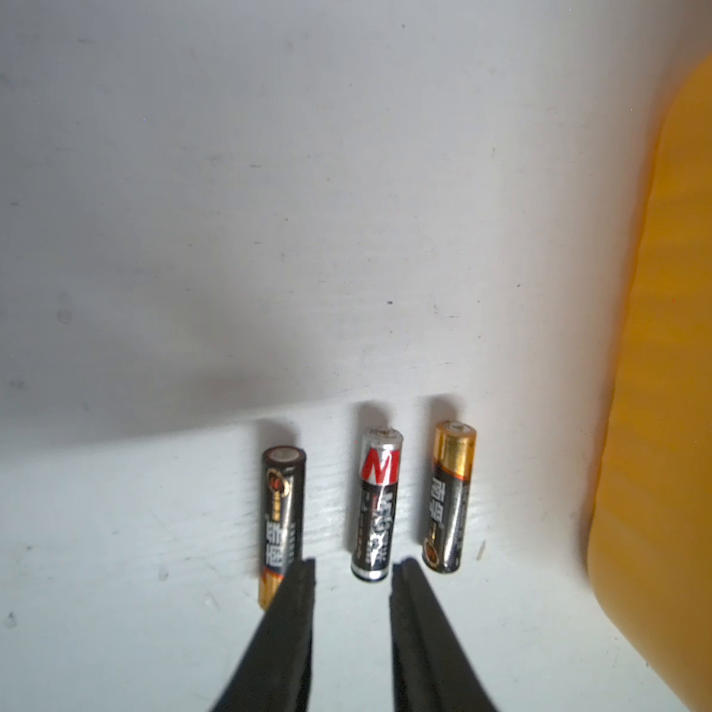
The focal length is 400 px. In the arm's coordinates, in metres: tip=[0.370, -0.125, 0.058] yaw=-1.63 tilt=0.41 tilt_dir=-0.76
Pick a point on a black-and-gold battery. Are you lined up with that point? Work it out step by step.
Black-and-gold battery: pixel (285, 461)
Where the gripper would land: (322, 485)
Error right in the picture ≈ -0.014 m
Error up in the picture ≈ 0.014 m
Picture right, in the arm's axes = (cos(yaw), sin(yaw)) = (cos(-1.63), sin(-1.63)) = (-0.059, -0.998)
Picture up, in the arm's axes = (-sin(yaw), cos(yaw)) = (0.998, -0.059)
Move = error right · picture right + error up · picture up = -0.014 · (-0.059, -0.998) + 0.014 · (0.998, -0.059) = (0.015, 0.013) m
New position = tip + move = (0.370, -0.125) + (0.015, 0.013) = (0.385, -0.112) m
Distance to move = √(0.015² + 0.013²) = 0.01985 m
Lined up (within 0.02 m)? 0.01985 < 0.02, so yes
